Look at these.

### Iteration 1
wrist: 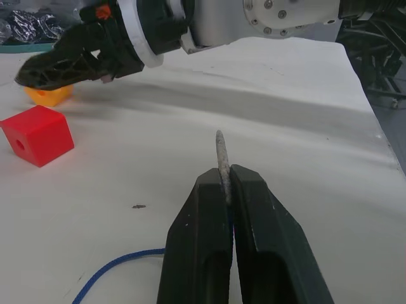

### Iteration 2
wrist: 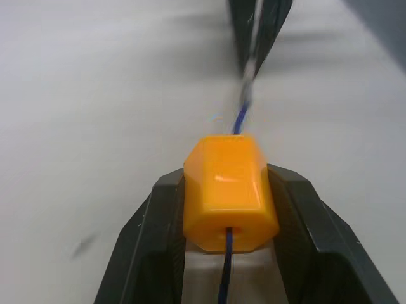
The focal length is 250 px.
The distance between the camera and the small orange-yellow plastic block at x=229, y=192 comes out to 7.7 centimetres.
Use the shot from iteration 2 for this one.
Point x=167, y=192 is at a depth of 7.3 centimetres.
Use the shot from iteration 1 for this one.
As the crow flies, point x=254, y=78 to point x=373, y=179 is 19.4 centimetres.
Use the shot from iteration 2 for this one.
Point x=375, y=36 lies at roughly 16.5 centimetres from the camera.
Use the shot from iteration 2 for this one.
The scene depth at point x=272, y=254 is 9.1 centimetres.
